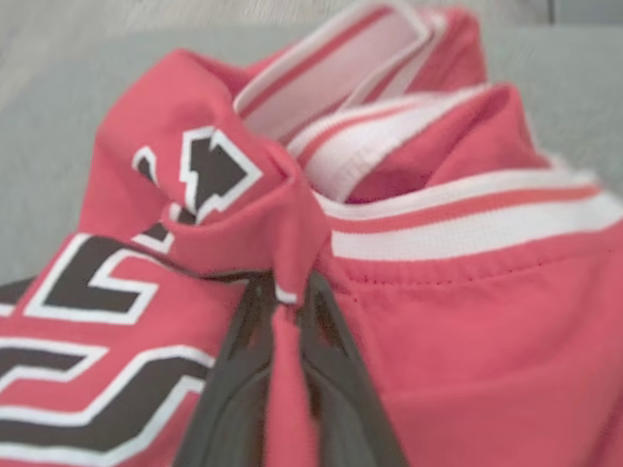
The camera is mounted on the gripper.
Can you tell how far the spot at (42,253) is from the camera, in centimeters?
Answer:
About 16.2cm.
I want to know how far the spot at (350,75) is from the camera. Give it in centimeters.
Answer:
About 13.4cm.
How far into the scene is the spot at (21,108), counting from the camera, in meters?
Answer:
About 0.223m.
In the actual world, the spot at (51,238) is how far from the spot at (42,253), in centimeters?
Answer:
About 0.6cm.
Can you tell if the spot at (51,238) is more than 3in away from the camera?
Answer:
Yes.
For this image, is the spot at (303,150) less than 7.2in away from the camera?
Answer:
Yes.
